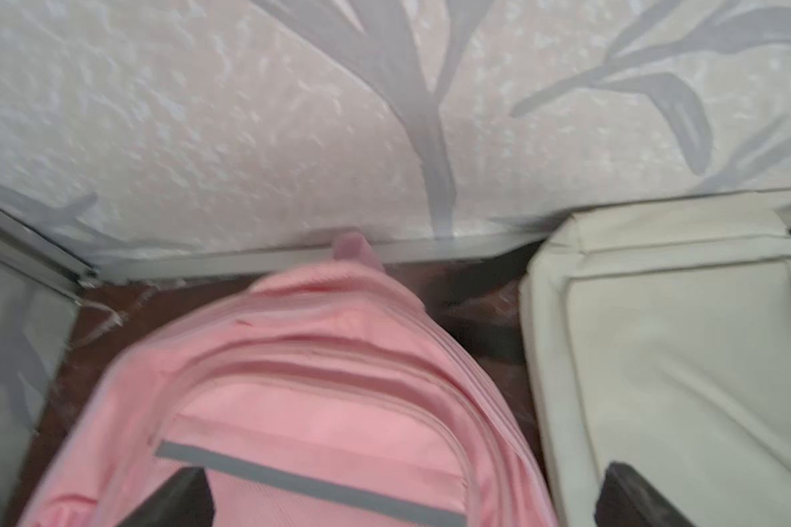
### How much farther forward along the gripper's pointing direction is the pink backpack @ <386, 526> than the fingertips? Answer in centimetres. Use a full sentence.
Ignoring sideways offset, the pink backpack @ <386, 526> is ahead of the fingertips along the gripper's axis by 10.2 centimeters.

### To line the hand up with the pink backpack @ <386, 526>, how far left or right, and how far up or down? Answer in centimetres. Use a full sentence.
Aligning the claw with the pink backpack @ <386, 526> in the end effector's frame takes 1.0 centimeters to the left and 17.8 centimeters down.

